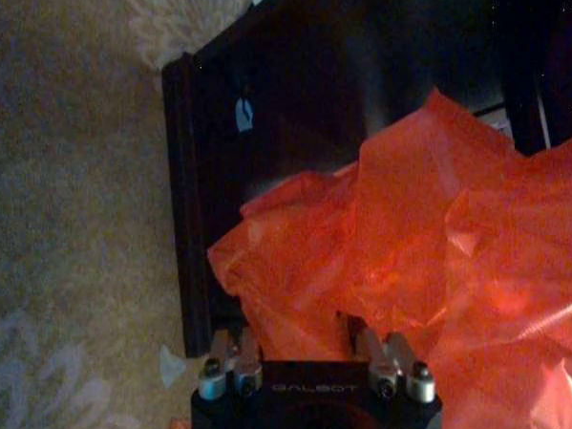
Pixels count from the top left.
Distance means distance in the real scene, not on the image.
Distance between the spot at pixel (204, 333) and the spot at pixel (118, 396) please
Approx. 152 millimetres.
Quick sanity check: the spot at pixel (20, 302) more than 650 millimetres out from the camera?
No.
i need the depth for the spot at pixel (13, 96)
Approx. 415 millimetres.
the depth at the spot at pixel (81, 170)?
Approx. 468 millimetres.
